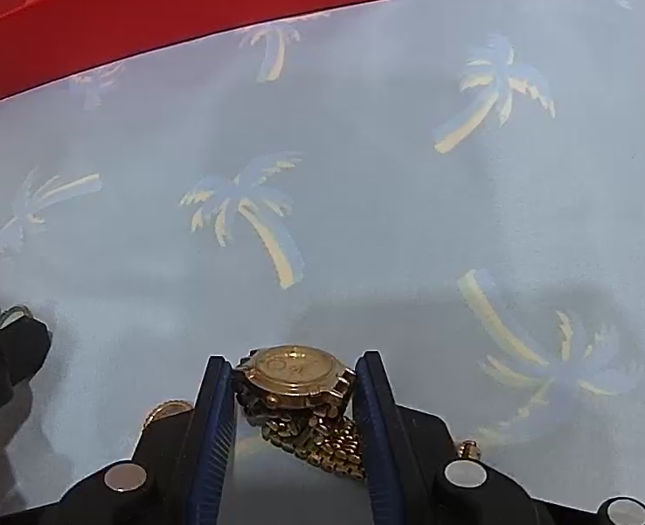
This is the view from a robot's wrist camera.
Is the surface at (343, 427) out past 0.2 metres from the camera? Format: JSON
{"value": false}
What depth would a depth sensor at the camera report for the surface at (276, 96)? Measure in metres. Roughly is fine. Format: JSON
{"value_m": 0.19}
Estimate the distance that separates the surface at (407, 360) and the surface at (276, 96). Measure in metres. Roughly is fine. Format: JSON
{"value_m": 0.11}
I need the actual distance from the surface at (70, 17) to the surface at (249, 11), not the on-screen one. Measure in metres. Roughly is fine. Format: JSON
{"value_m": 0.08}
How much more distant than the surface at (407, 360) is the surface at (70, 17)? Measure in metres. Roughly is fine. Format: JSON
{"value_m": 0.08}
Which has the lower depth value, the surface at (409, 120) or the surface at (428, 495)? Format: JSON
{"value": "surface at (428, 495)"}
